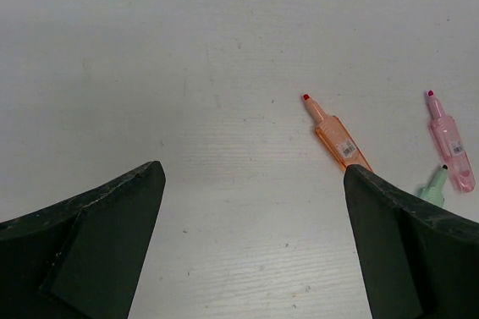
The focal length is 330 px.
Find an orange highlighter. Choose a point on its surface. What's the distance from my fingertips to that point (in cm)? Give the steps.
Where the fingertips would meet: at (252, 170), depth ≈ 14.9 cm
Orange highlighter: at (338, 138), depth ≈ 32.5 cm
Ahead = object depth − fingertip depth = 32.5 − 14.9 = 17.6 cm
Right of the fingertips ≈ 7.8 cm
Down from the fingertips ≈ -1.2 cm
Distance = √(ahead² + right² + down²) = √(17.6² + 7.8² + (-1.2)²) = 19.3 cm
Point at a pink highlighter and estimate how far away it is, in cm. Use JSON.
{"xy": [448, 144], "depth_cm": 35.4}
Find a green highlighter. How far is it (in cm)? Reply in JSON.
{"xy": [433, 186], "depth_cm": 34.7}
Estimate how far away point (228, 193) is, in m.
0.306
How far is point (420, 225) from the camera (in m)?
0.078
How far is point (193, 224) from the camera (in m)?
0.295
